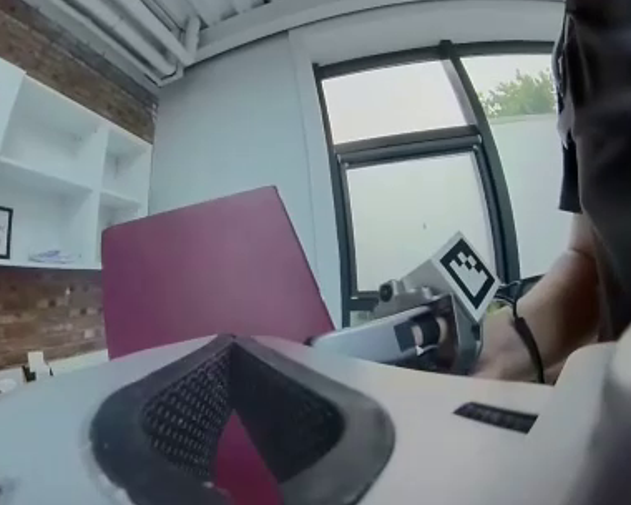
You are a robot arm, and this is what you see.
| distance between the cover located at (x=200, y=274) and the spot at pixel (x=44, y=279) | 45 in |
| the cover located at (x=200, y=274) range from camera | 7 in |
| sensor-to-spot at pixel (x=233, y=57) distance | 52 in |
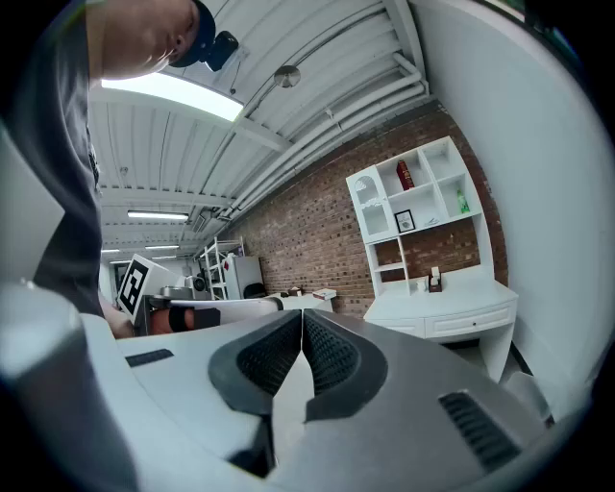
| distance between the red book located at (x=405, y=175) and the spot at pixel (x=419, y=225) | 19 in |
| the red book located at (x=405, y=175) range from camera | 40 in |
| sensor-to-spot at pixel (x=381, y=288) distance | 50 in |
